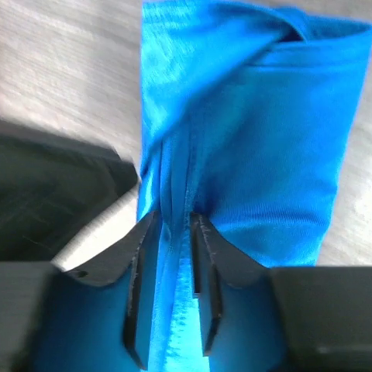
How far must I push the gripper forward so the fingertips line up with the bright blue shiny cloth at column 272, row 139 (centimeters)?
1.0 centimetres in the pointing direction.

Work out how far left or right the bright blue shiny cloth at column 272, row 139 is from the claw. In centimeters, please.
Estimate: 4.0 centimetres right.

